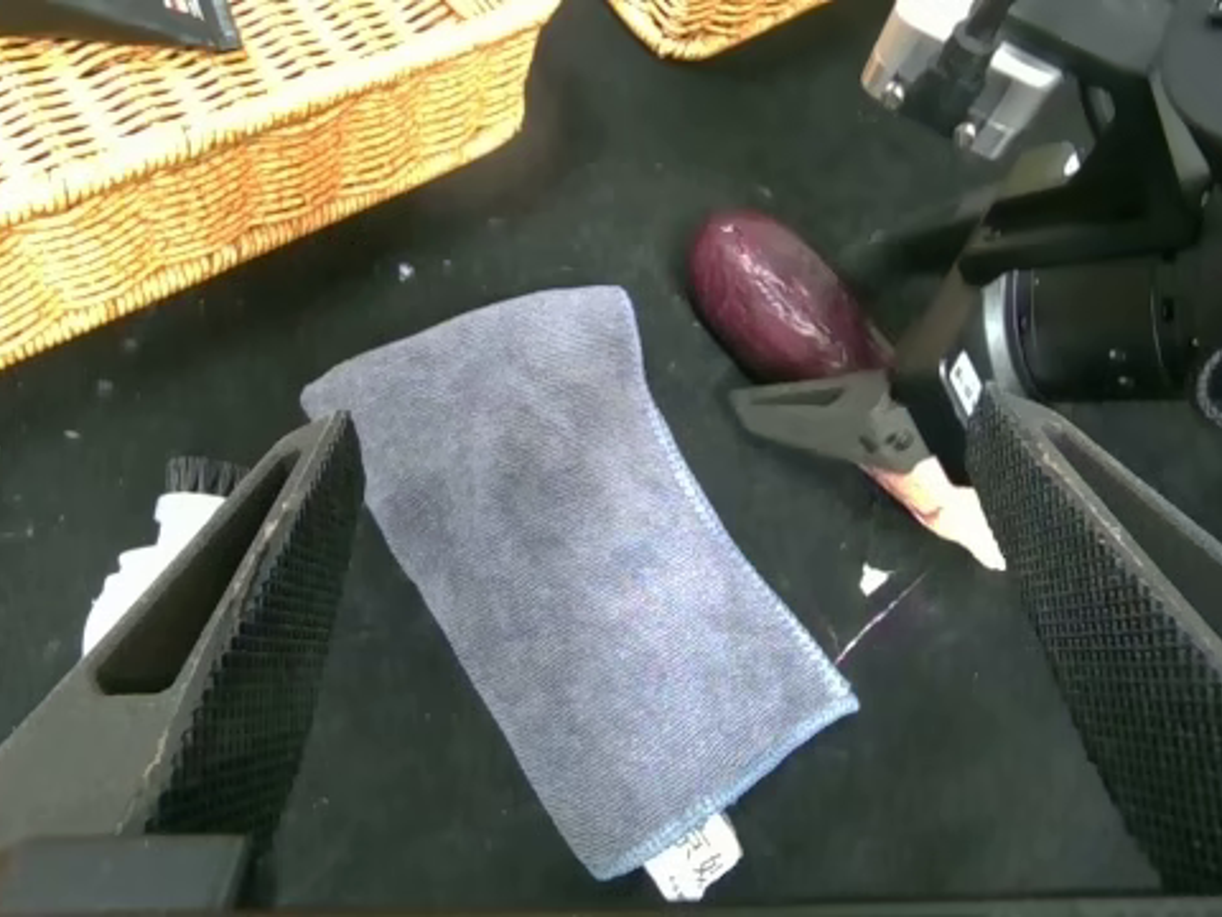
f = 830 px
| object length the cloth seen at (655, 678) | 17 cm |
